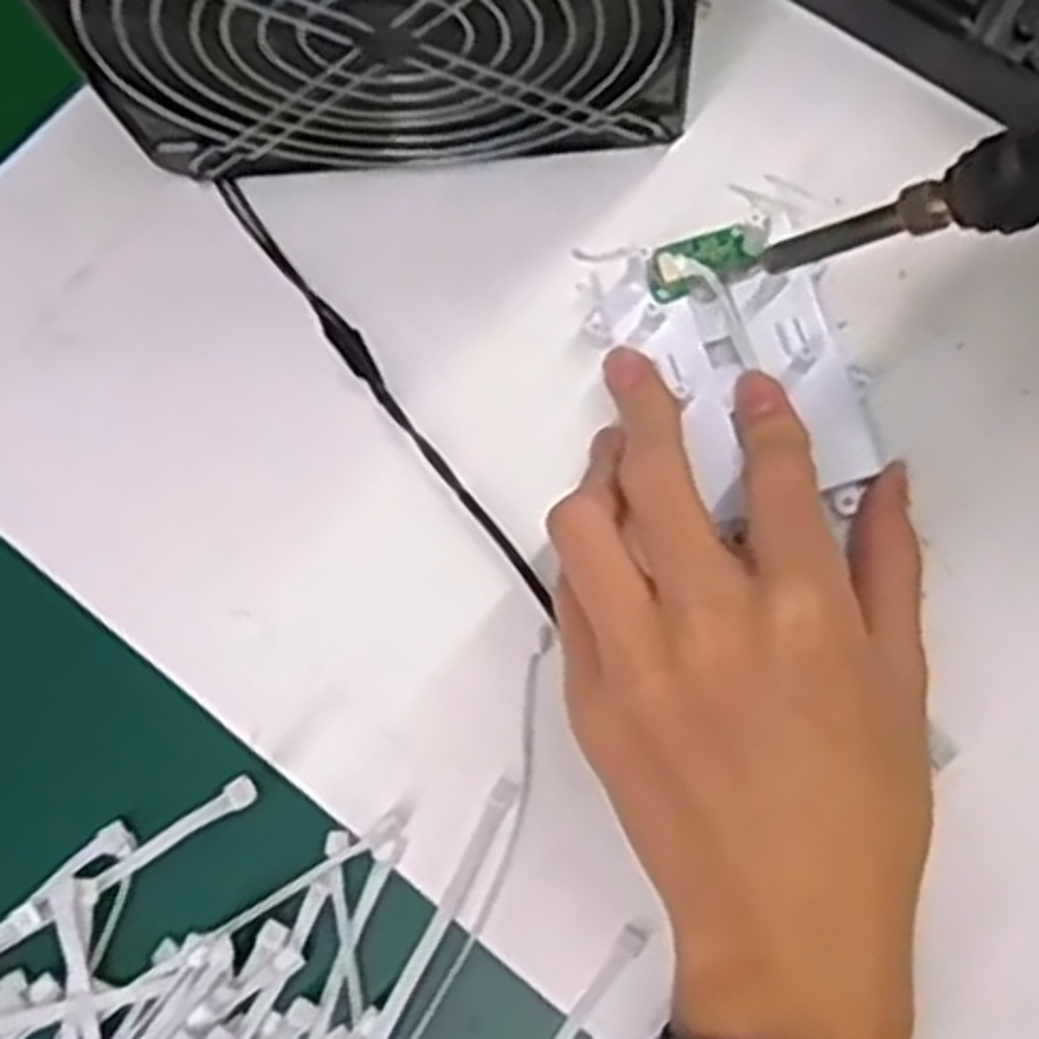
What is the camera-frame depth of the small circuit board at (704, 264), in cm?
36.7
